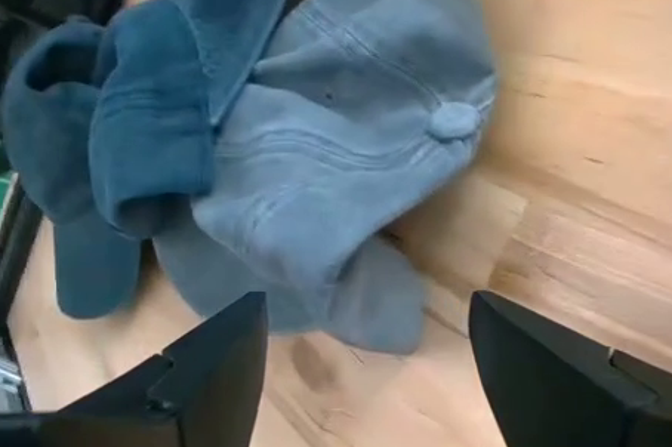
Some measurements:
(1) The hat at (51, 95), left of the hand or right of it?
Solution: left
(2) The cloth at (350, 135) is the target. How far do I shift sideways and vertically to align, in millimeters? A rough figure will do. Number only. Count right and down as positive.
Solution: [-4, -24]
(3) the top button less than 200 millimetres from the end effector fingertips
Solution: yes
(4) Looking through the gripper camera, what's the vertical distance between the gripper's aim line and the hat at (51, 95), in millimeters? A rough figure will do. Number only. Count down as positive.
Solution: -32
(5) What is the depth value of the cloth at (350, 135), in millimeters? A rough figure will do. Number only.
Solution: 185
